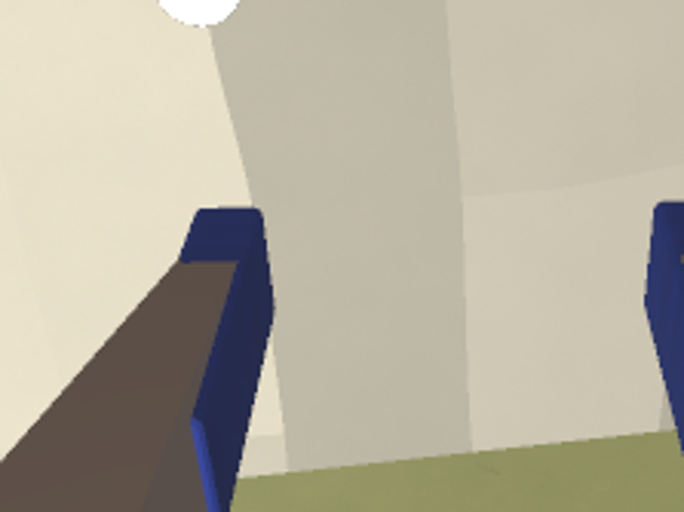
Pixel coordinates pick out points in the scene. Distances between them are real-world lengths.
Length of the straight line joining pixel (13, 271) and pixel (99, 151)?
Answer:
3.9 centimetres
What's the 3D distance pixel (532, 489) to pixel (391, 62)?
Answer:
13.5 centimetres
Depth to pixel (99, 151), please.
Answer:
24.8 centimetres
